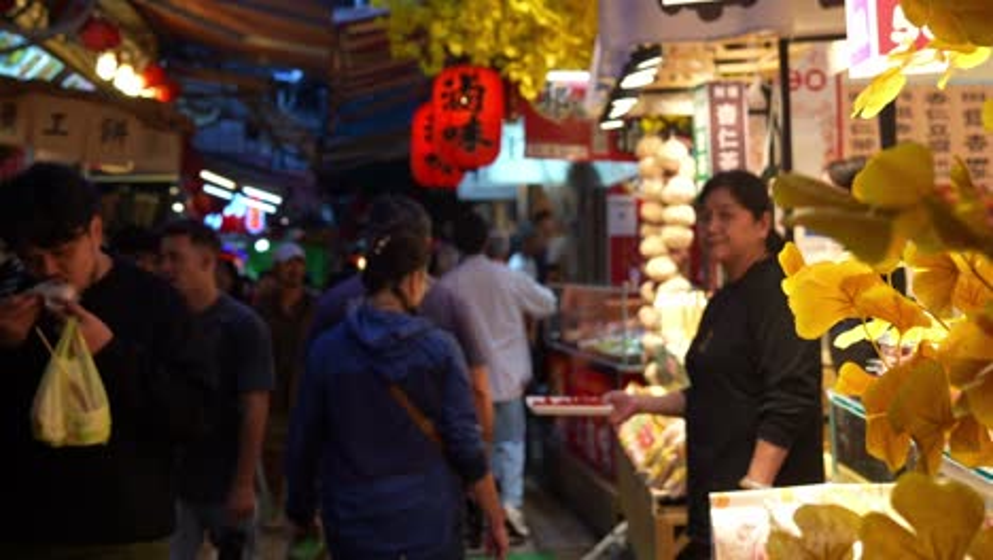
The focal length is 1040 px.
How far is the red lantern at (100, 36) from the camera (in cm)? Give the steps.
Endpoints: (78, 35), (121, 35)
Physical size ≈ 35.5 cm
Size in the image = 121 − 78 = 43 px
Depth = focal length × physical size ÷ size in the image = 1040 × 35.5 ÷ 43 = 858.6 cm
